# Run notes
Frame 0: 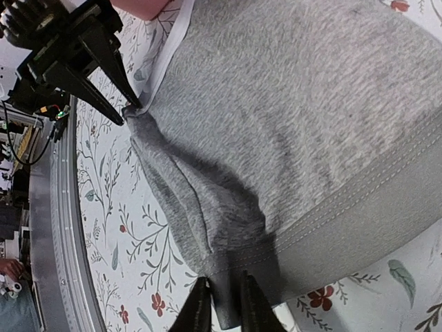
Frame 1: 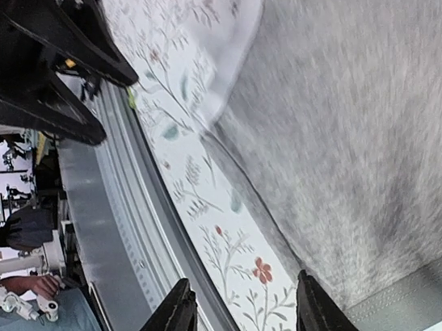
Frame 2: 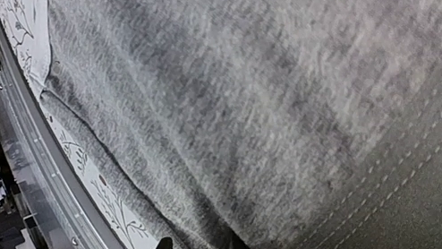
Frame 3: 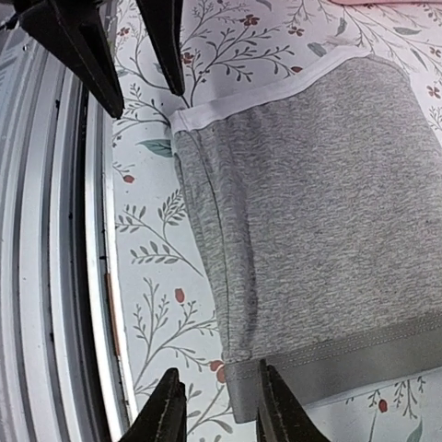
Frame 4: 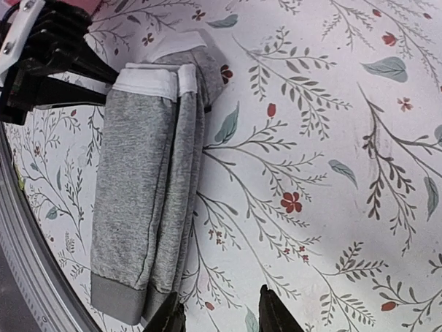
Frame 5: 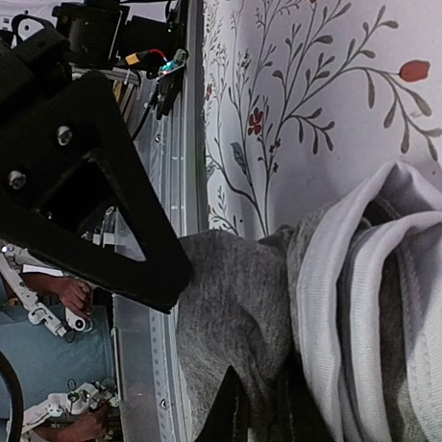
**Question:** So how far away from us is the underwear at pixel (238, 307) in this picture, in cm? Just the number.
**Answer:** 9.4

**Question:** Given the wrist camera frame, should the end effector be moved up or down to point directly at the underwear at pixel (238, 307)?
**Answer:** up

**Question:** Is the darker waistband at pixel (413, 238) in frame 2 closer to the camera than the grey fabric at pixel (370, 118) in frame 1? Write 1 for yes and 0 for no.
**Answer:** 1

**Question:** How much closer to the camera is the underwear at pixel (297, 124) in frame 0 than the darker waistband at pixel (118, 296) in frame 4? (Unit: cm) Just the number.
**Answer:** 5.2

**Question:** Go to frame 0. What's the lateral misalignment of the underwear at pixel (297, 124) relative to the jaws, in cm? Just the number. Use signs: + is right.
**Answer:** +3.7

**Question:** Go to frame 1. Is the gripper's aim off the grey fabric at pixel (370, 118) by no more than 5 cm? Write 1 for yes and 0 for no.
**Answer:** 0

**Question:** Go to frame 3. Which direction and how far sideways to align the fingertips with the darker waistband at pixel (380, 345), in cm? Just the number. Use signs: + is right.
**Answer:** +9.0

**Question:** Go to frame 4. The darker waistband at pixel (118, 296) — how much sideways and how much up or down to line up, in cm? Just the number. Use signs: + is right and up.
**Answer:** [-7.8, -6.9]

